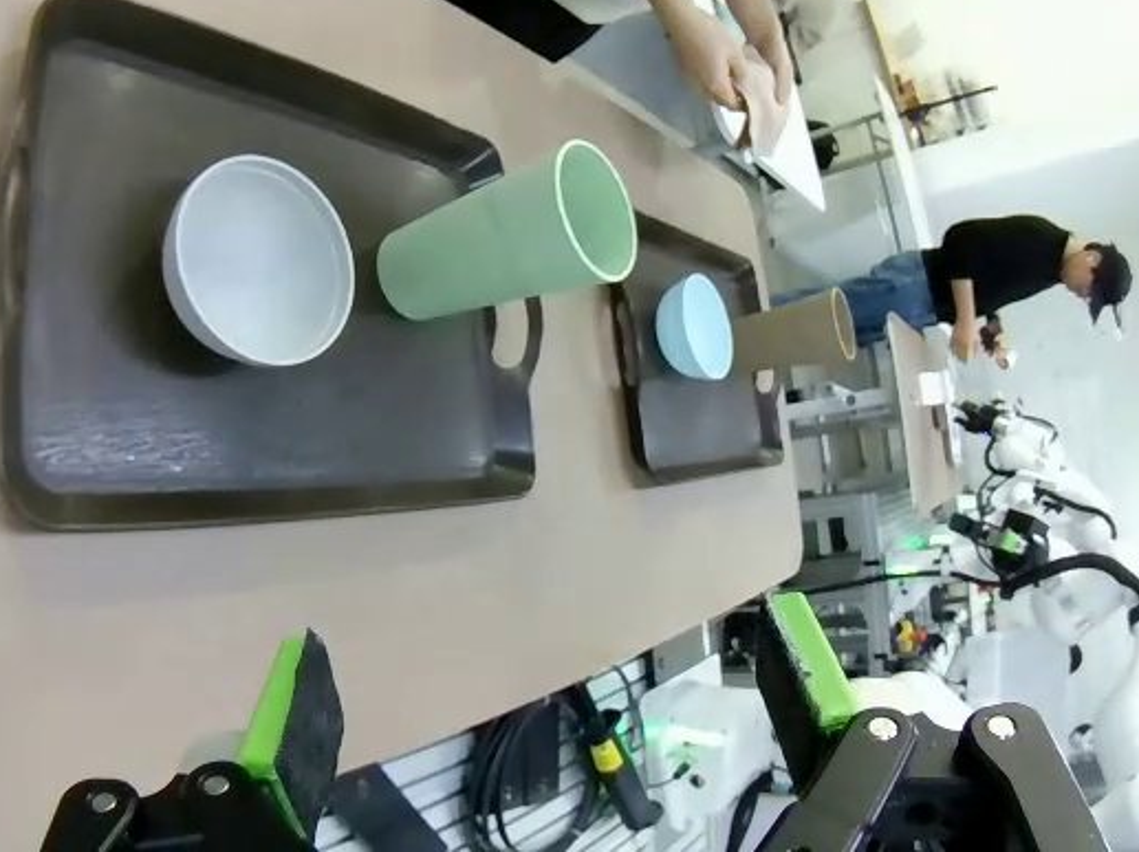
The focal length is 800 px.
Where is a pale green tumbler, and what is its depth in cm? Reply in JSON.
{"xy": [545, 230], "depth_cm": 46.8}
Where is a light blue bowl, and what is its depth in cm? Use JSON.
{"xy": [692, 322], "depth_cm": 86.2}
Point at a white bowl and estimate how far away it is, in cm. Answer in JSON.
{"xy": [256, 256], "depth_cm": 46.7}
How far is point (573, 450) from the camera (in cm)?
79.6
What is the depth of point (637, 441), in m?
0.84
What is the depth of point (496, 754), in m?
0.76
